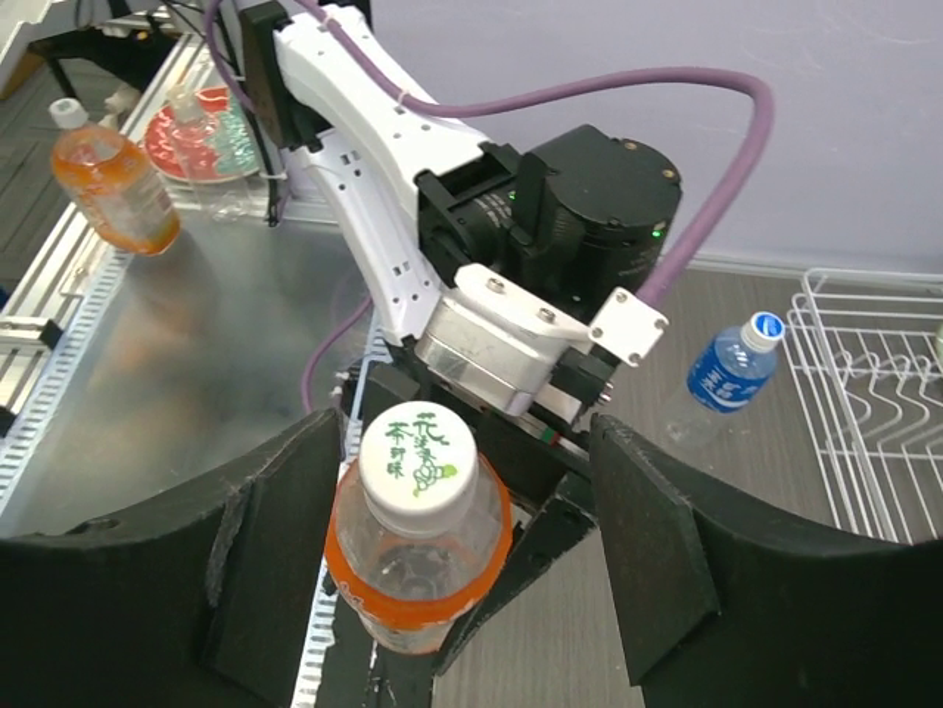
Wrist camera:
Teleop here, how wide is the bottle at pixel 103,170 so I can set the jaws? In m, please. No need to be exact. 0.10 m
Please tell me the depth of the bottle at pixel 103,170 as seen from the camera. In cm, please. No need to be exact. 65 cm
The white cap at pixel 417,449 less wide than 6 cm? Yes
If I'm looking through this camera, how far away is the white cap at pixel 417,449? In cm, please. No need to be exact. 14 cm
